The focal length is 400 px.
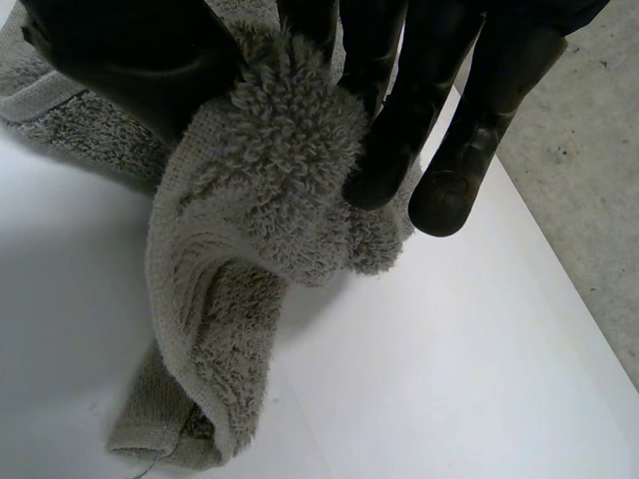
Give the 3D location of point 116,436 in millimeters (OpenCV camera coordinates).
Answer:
(-57, 57, 111)

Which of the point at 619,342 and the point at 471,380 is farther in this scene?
the point at 619,342

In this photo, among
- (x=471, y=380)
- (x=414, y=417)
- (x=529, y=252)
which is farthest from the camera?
(x=529, y=252)

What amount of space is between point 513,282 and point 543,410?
123 millimetres

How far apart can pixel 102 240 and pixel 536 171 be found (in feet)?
1.975

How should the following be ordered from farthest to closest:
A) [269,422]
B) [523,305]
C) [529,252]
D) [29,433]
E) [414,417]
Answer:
[529,252] > [523,305] > [414,417] > [269,422] > [29,433]

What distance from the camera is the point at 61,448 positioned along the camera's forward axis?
102 millimetres

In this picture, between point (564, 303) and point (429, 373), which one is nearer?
point (429, 373)

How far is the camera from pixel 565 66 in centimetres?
53.6

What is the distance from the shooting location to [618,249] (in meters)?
0.524

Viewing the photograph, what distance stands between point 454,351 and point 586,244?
0.423 m

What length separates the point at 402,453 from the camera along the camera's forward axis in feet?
0.594

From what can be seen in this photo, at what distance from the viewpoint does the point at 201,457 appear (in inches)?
4.76

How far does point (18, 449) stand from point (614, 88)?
66.2 centimetres

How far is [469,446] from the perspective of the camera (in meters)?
0.216

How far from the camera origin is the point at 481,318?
293 millimetres

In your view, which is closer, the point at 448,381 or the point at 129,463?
the point at 129,463

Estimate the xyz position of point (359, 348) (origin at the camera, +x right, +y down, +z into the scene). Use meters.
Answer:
(0.022, 0.055, 0.193)

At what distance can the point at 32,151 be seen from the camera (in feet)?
0.440

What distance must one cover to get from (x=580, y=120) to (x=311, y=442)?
0.578m

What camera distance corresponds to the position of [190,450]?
0.120 meters

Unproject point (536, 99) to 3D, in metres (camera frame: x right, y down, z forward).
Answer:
(0.318, -0.198, 0.562)
